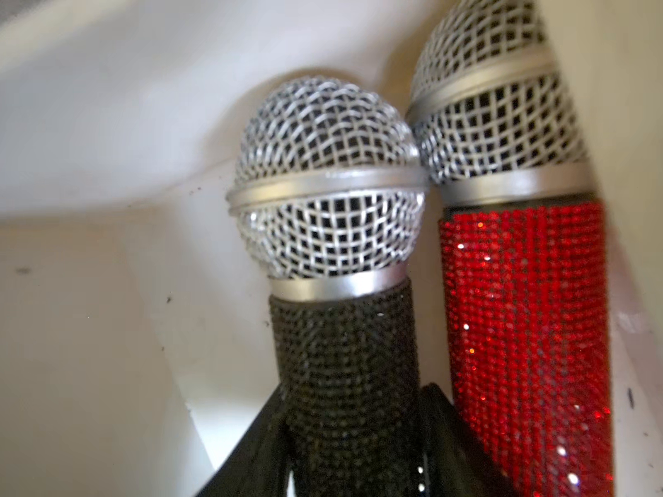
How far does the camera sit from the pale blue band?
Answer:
Can't see any pale blue band
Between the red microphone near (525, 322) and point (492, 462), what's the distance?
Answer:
1.1 in
